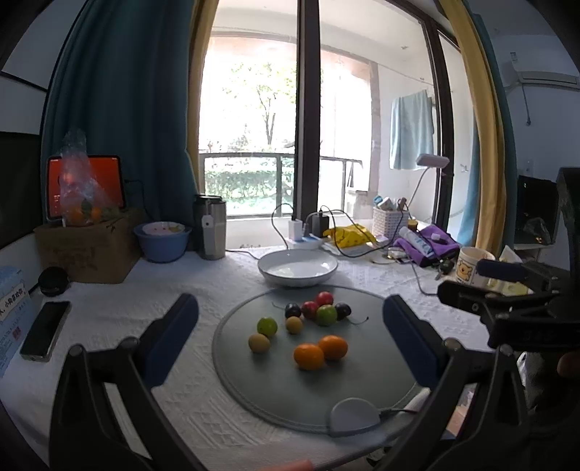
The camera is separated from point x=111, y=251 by 35 centimetres.
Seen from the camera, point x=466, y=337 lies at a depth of 24 centimetres.
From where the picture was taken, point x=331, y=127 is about 219 centimetres away.
